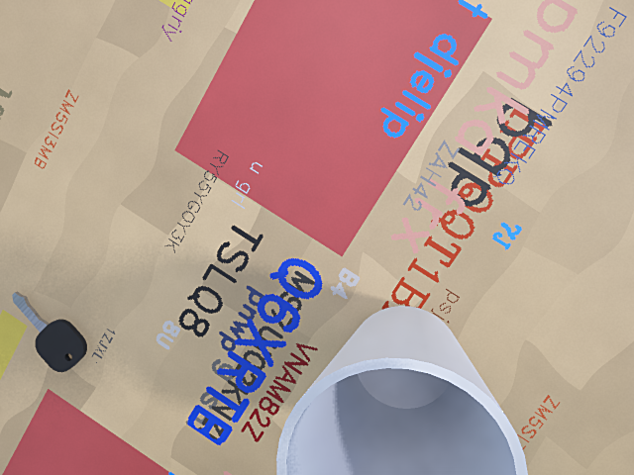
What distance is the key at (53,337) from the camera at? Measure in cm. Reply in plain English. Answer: 28.1 cm, roughly.
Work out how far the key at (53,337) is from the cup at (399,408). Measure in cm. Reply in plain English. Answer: I'd say 17.4 cm.
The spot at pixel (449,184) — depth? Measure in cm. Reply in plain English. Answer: I'd estimate 24.1 cm.
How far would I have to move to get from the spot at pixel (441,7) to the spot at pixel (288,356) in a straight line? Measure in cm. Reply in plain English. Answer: Looks like 16.8 cm.
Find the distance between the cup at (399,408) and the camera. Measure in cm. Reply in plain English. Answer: It's roughly 25.4 cm from the lens.
